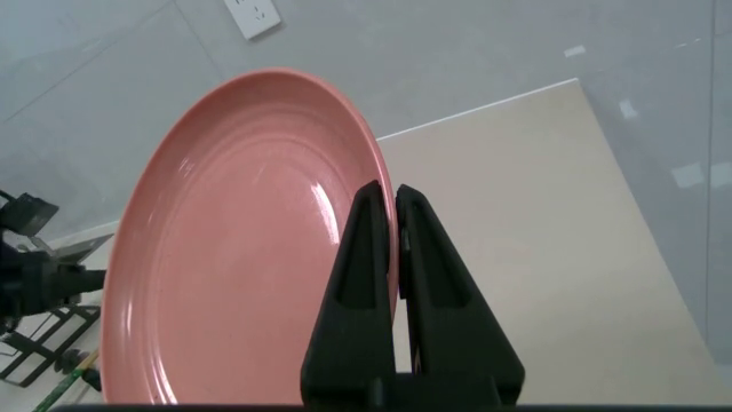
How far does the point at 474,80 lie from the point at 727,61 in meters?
0.347

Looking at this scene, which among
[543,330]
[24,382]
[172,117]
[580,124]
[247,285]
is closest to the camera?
[247,285]

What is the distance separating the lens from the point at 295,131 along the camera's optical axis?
0.158 metres

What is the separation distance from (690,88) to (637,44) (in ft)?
0.366

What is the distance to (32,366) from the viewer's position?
0.638 metres

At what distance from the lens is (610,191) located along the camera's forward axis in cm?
35.9

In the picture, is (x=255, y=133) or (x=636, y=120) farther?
(x=636, y=120)

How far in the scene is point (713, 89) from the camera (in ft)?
1.817

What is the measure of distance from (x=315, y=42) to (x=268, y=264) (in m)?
0.610

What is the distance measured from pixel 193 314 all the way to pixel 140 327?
3.0 centimetres

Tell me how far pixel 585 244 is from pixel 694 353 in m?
0.114

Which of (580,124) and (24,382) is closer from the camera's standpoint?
(580,124)

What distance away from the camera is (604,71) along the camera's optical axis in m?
0.577

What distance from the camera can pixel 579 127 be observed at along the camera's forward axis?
0.470 m

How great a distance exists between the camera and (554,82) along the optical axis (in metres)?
0.607

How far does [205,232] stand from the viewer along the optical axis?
0.578ft

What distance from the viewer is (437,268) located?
90 mm

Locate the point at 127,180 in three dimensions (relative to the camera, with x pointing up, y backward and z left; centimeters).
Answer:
(7.8, -108.1, 68.1)

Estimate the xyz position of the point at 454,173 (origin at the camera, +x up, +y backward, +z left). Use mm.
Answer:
(47, -519, -128)

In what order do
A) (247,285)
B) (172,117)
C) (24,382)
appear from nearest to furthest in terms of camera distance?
1. (247,285)
2. (24,382)
3. (172,117)

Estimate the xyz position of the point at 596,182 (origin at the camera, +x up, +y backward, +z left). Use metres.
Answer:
(0.025, -0.378, -0.238)

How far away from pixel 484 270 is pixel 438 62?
42.1 cm

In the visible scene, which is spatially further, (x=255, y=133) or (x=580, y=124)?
(x=580, y=124)
